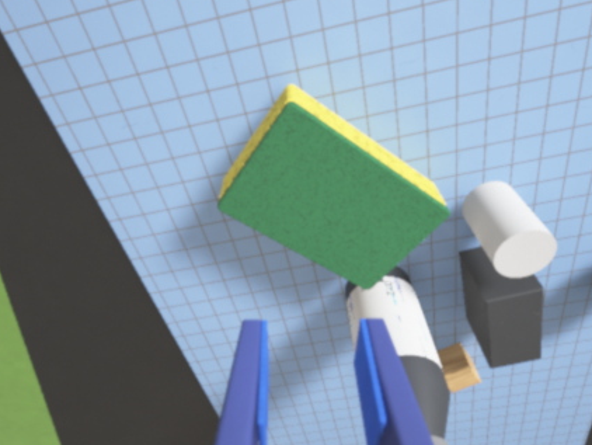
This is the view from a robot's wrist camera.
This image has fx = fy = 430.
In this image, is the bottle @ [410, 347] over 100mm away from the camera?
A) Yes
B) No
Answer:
A) Yes
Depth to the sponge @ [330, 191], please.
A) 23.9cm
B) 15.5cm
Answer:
A) 23.9cm
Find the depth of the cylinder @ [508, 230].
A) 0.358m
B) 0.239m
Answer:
B) 0.239m
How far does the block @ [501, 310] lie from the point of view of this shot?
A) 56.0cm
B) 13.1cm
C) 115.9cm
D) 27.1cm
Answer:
D) 27.1cm
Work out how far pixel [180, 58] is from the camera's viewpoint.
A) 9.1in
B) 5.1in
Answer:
A) 9.1in
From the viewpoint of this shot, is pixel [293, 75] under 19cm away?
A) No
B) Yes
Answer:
A) No
